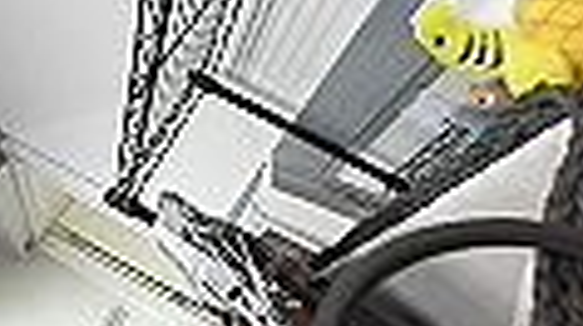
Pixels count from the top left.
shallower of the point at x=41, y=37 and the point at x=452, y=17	The point at x=452, y=17.
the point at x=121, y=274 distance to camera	2.77 meters.
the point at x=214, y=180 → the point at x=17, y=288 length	2.18 meters.
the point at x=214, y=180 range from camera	1.29 meters.
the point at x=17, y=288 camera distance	2.63 meters.
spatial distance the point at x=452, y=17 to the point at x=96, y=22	0.78 meters.
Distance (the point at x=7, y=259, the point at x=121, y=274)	0.76 meters.
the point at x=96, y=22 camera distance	0.95 meters.
